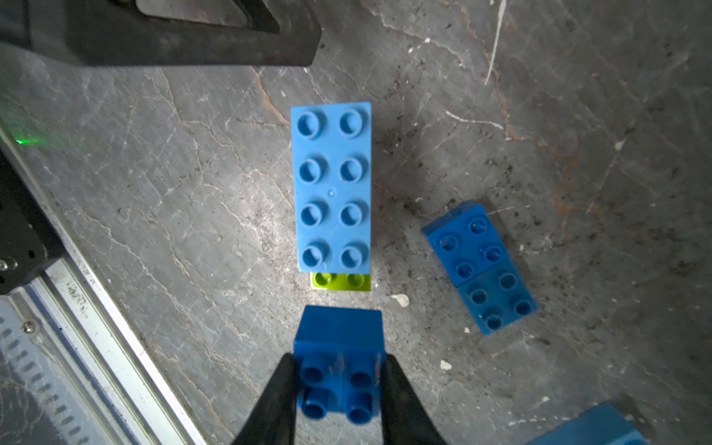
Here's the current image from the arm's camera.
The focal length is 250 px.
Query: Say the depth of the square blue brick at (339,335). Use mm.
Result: 88 millimeters.
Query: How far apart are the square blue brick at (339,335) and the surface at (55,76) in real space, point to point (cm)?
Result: It's about 25.1 centimeters.
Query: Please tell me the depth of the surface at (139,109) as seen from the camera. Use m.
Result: The depth is 0.167 meters.
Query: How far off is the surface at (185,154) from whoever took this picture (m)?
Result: Its depth is about 0.167 meters.
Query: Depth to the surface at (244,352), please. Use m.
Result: Its depth is about 0.187 meters.
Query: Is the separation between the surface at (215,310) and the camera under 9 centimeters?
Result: No
